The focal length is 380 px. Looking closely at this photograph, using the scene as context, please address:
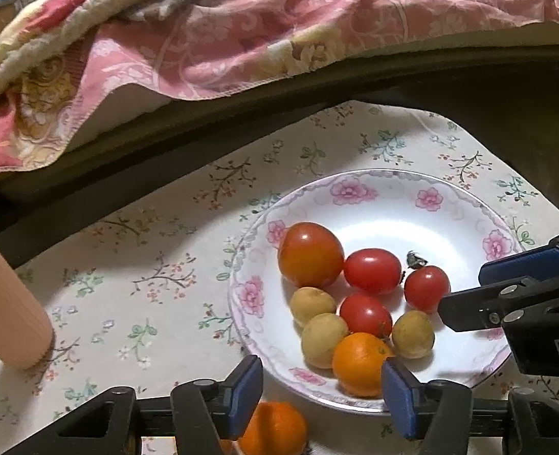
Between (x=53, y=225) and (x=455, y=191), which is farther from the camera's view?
(x=53, y=225)

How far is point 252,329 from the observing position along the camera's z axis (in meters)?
0.206

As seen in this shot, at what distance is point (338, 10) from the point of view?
294 mm

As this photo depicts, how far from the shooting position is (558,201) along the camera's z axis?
2.021 feet

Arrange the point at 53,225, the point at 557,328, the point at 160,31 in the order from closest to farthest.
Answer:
the point at 557,328, the point at 160,31, the point at 53,225

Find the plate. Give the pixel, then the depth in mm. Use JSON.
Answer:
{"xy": [376, 187], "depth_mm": 279}

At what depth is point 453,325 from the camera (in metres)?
0.156

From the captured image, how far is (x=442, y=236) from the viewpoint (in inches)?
9.91

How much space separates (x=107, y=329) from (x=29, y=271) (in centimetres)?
13.2

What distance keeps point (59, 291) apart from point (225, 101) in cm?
22.3

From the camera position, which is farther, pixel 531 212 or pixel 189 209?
pixel 189 209

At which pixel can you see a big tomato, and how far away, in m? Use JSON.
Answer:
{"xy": [310, 254], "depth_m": 0.223}

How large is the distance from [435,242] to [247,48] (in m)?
0.216

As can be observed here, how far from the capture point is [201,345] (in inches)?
9.36

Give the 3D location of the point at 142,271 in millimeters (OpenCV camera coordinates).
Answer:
(-112, 33, 297)

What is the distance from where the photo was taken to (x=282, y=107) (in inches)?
13.30

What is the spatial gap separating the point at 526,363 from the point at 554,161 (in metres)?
0.762

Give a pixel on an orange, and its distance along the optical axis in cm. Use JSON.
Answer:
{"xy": [271, 433], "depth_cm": 16.0}

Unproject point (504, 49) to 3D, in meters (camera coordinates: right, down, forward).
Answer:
(0.269, -0.234, 0.383)

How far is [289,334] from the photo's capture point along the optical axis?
0.219 m

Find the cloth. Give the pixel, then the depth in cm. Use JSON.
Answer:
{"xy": [120, 290], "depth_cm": 28.6}
